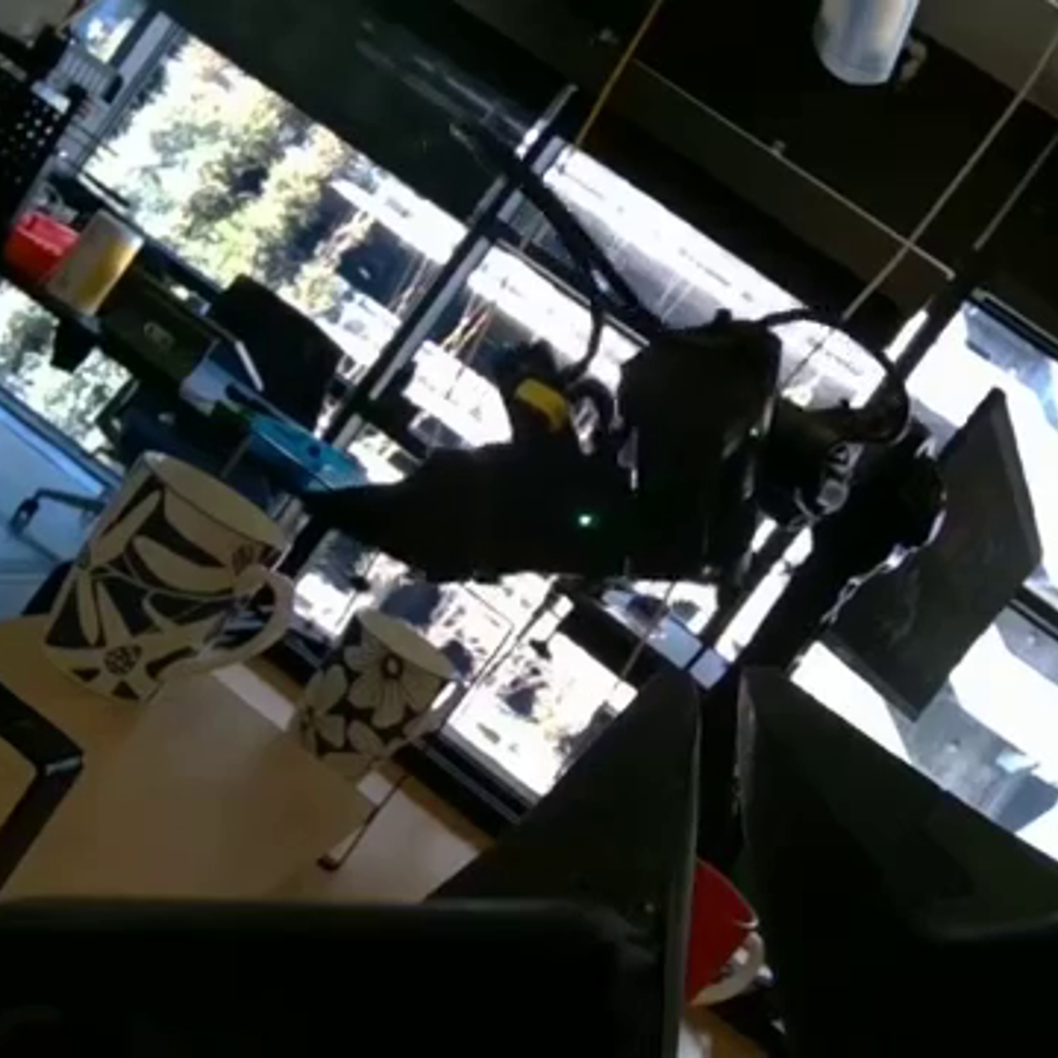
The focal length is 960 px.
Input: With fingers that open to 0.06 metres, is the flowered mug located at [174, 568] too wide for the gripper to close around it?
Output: Yes.
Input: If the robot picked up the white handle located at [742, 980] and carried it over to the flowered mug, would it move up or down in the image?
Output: up
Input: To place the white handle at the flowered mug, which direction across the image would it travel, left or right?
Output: left
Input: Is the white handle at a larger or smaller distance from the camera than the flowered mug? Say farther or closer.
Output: farther
